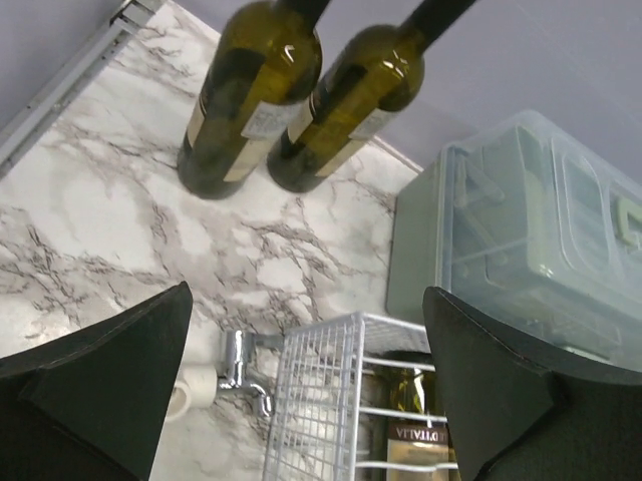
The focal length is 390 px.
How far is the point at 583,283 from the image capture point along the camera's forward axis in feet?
1.136

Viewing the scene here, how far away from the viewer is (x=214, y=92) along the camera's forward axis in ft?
0.948

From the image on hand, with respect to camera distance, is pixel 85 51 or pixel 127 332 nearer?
pixel 127 332

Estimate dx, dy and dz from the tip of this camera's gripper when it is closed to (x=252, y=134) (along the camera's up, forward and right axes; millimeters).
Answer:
(106, 160, -50)

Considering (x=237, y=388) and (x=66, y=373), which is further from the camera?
(x=237, y=388)

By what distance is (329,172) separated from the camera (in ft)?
1.438

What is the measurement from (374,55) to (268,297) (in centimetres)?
25.5

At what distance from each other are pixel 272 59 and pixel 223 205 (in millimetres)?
203

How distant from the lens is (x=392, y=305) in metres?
0.473

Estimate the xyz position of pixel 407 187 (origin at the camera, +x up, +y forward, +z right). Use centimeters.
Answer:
(7.8, 53.4, 11.3)

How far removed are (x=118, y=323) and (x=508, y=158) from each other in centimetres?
38.9

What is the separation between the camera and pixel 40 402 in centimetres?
7.0

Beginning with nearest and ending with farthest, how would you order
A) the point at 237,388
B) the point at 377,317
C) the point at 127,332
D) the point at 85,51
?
the point at 127,332
the point at 377,317
the point at 237,388
the point at 85,51

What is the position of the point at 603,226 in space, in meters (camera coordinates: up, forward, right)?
(0.019, 0.392, 0.281)

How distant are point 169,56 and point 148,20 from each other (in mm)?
51

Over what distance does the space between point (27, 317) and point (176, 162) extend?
0.196 m

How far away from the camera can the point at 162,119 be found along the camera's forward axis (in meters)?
0.422

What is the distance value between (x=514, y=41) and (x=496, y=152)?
0.125 meters

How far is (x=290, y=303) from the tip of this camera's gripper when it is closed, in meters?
0.289

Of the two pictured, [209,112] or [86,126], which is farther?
[86,126]

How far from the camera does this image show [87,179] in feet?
1.206

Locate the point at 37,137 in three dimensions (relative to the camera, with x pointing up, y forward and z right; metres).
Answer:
(0.099, 0.358, -0.264)

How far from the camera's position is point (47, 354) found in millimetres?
82

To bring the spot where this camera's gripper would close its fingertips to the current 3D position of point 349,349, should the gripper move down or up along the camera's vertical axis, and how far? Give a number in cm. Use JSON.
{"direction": "down", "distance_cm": 5.9}

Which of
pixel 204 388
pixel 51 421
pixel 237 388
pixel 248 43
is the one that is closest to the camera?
pixel 51 421

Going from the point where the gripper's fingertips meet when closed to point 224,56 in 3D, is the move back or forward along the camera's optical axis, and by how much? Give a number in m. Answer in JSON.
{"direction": "forward", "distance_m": 0.117}

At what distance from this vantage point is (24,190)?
0.339 meters
